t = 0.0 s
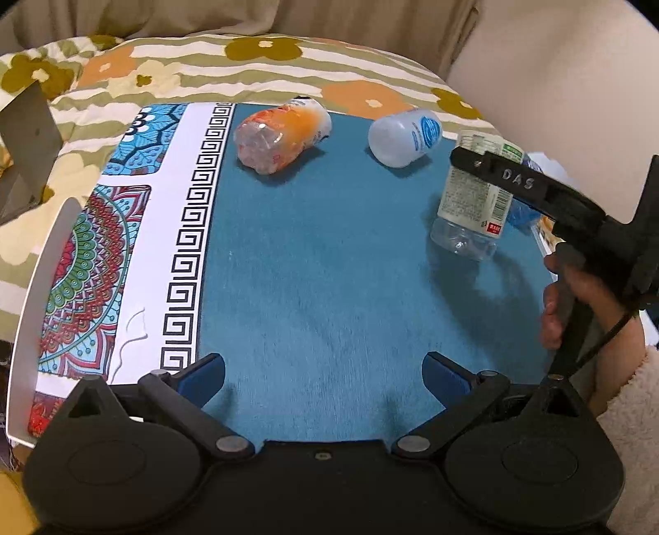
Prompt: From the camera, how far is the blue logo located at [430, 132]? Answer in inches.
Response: 11.2 inches.

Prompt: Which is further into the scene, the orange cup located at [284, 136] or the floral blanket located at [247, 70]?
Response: The floral blanket.

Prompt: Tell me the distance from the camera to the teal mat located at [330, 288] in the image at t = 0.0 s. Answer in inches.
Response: 9.0 inches.

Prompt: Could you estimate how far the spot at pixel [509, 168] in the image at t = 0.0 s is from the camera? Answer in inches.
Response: 5.7 inches.

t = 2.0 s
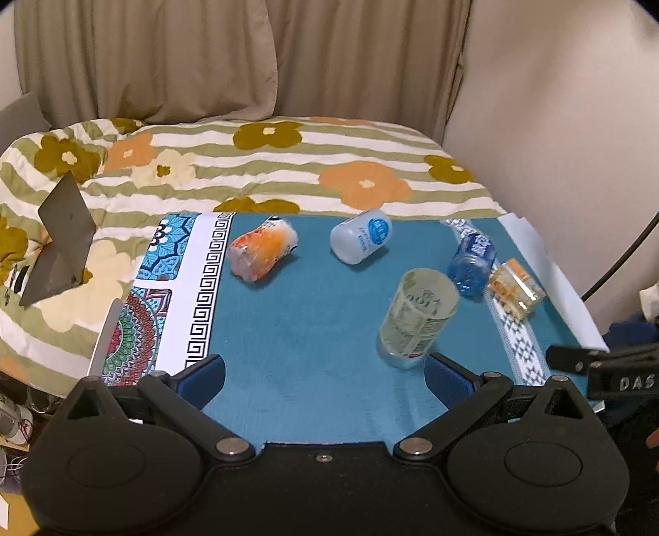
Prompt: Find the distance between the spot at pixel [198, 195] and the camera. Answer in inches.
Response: 32.3 inches.

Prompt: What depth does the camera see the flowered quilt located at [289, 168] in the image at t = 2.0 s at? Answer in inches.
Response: 36.6 inches.

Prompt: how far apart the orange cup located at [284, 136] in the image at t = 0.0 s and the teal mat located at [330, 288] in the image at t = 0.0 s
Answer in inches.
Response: 5.2 inches.

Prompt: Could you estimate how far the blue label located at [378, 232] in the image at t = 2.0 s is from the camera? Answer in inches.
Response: 16.2 inches.

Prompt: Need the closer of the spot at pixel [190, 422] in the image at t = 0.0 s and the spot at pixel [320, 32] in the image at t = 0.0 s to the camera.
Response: The spot at pixel [190, 422] in the image at t = 0.0 s.

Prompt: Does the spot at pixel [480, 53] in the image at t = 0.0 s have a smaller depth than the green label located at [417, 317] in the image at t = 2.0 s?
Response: No.

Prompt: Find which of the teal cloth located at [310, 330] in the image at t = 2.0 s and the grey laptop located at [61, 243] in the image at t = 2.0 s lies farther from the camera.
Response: The grey laptop.

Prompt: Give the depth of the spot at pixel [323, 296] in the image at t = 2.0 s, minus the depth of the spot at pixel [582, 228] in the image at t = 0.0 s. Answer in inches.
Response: 10.6 inches.

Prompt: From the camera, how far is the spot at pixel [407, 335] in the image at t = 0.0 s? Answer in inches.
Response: 8.8 inches.

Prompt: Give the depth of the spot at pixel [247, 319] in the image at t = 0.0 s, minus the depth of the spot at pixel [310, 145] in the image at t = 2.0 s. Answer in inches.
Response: -32.5 inches.

